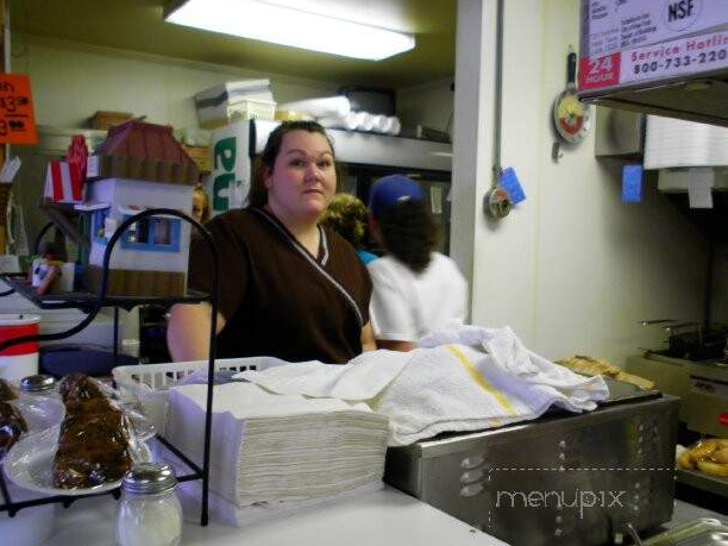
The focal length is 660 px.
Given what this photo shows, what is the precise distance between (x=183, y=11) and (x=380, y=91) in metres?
2.02

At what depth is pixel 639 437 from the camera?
3.85ft

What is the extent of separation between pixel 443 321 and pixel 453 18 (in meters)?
1.99

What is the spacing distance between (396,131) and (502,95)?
5.58 ft

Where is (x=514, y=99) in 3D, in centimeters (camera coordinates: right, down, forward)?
(54, -63, 242)

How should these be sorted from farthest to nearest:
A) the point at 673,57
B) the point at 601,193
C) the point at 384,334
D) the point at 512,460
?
1. the point at 601,193
2. the point at 384,334
3. the point at 512,460
4. the point at 673,57

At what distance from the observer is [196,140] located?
3951 millimetres

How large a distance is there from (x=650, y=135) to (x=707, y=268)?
3.51 ft

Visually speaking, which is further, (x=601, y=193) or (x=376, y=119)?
(x=376, y=119)

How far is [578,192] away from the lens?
2696 mm

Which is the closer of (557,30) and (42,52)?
(557,30)

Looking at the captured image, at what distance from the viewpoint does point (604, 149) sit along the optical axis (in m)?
2.71

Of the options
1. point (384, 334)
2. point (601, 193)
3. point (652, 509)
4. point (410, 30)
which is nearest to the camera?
point (652, 509)

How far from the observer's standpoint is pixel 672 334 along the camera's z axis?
3024 millimetres

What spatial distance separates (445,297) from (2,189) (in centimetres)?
163

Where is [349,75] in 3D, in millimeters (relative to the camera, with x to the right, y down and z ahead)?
(-106, -1389, 4684)

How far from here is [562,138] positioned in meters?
2.58

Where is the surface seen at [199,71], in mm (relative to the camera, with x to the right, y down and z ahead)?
(-1109, -1352, 4447)

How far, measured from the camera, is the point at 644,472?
3.87 ft

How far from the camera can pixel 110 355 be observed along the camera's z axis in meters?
1.92

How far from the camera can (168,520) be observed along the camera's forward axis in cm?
72

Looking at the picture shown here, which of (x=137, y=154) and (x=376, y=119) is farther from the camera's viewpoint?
(x=376, y=119)

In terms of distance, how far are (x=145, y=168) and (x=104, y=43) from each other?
376 cm
